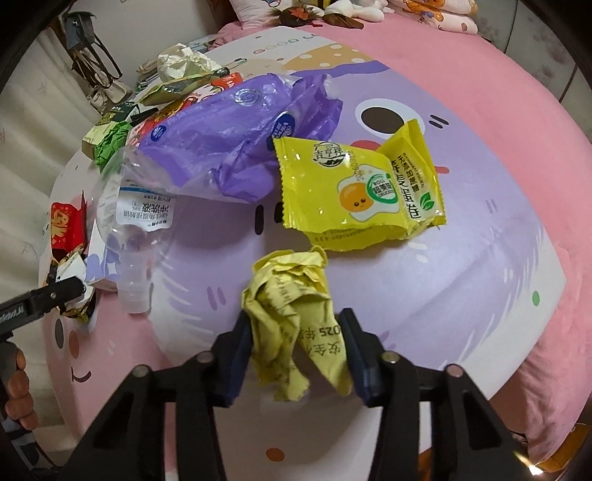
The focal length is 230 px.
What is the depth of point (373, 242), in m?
0.127
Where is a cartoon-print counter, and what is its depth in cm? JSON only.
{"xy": [481, 281], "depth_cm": 11.8}
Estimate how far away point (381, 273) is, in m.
0.132
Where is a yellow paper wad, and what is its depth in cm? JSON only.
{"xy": [292, 315], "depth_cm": 8.8}
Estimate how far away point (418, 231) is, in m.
0.122
